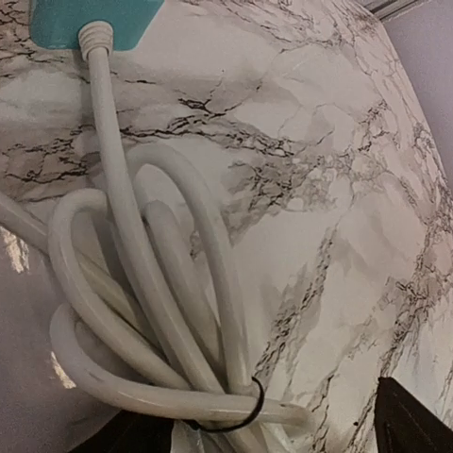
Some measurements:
(1) If I want the fingers aimed exactly at the teal power strip located at (57, 19), how do I shift them without going forward (cm)? Just the number. Use signs: + is right and up.
Solution: -7.5, +12.3
(2) How far is it, along the gripper's heading, from the fingertips to the teal power strip located at (57, 19) (cm)? Just the number.
Solution: 3.8
